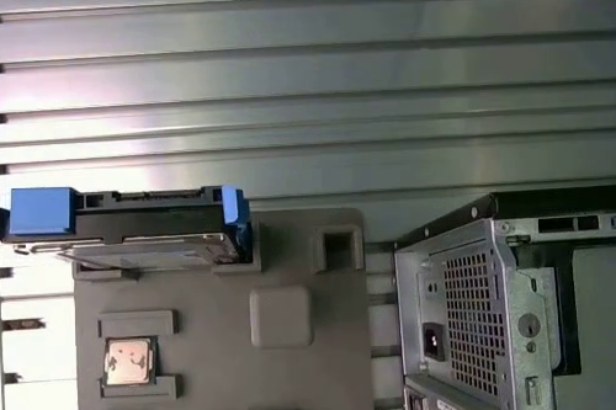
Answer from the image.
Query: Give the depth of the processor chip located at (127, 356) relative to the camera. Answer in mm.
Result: ~350 mm.
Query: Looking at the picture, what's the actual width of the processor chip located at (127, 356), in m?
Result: ~0.034 m.
